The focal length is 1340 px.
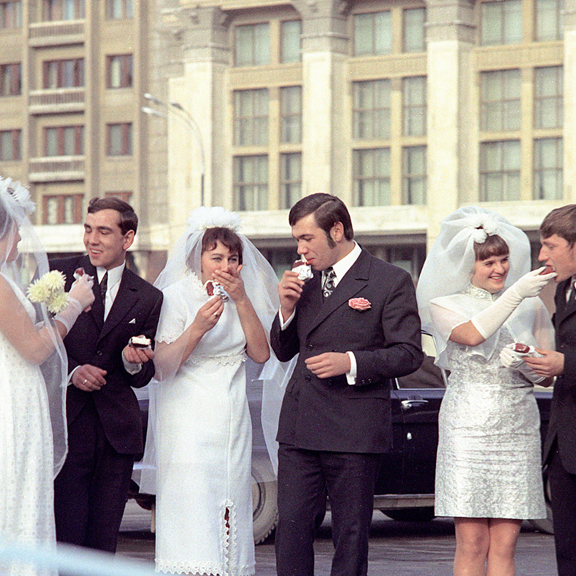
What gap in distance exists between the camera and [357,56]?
182 ft

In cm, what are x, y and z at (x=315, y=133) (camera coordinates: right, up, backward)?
(113, 632, -5467)

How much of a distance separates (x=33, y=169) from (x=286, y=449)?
62885 millimetres

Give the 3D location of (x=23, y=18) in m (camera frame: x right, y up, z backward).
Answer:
(-13.17, 13.41, -67.20)

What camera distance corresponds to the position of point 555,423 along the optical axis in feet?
18.2

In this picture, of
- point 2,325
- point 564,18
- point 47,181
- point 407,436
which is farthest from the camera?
point 47,181

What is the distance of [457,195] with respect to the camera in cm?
5217

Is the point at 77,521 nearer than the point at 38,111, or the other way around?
the point at 77,521

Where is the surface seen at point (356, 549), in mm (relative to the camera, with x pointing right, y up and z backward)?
(283, -1082, -5529)

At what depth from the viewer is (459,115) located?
2046 inches

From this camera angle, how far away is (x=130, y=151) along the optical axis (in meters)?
64.5

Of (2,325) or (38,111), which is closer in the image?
(2,325)

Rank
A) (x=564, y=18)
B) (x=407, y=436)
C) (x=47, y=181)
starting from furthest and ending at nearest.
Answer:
(x=47, y=181)
(x=564, y=18)
(x=407, y=436)

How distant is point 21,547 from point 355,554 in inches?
137

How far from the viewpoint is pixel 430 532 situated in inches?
454

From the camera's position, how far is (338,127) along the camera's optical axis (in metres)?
54.9

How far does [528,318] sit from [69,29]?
62673 mm

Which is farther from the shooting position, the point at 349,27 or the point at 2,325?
the point at 349,27

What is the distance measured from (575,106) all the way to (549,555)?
41.5 meters

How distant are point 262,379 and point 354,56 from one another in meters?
49.8

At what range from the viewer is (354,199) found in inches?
2179

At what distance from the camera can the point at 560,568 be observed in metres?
5.45

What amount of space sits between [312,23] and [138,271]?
1378 cm
